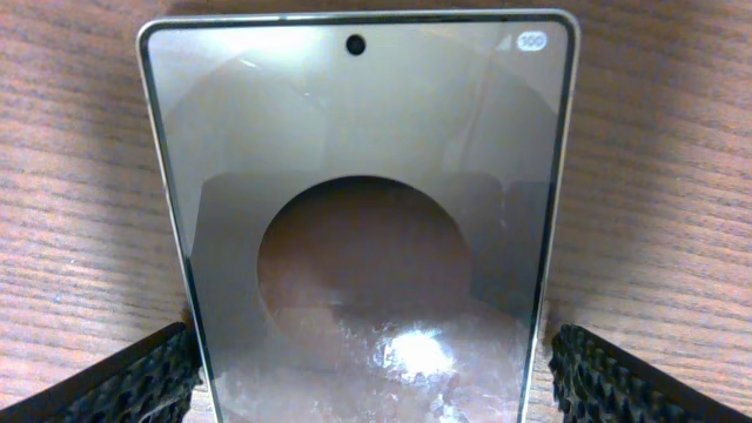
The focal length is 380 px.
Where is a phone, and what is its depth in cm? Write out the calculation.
Pixel: (358, 128)
Edge pixels: (172, 216), (554, 216)
Span in the image = 554 - 172 = 382 px
Real span ≈ 8.5 cm
Distance = focal length × real span / span in the image = 380 × 8.5 / 382 = 8.5 cm
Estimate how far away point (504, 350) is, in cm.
9.6
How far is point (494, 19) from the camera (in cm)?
7.2
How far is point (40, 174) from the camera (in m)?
0.082
